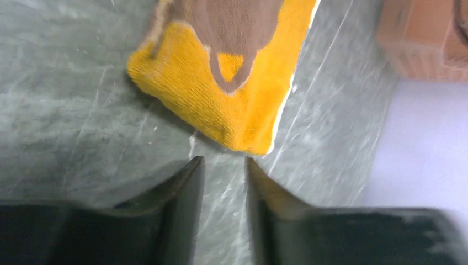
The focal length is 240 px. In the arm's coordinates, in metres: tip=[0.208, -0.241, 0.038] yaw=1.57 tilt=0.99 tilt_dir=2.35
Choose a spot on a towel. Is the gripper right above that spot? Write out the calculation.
Towel: at (213, 59)
Spot straight below the gripper: (192, 150)
Offset right in the image ≈ 0.001 m
Offset up in the image ≈ 0.062 m
Image right, in the arm's axes = (cos(yaw), sin(yaw)) = (cos(1.57), sin(1.57)) = (0.001, 1.000)
Image up, in the arm's axes = (-sin(yaw), cos(yaw)) = (-1.000, 0.001)
Move = offset right × image right + offset up × image up = 0.001 × (0.001, 1.000) + 0.062 × (-1.000, 0.001) = (-0.062, 0.001) m
New position = tip + move = (0.208, -0.241) + (-0.062, 0.001) = (0.146, -0.240) m
Distance to move = √((-0.062)² + 0.001²) = 0.062 m
Lined up (within 0.02 m)? 0.062 ≥ 0.02, so no
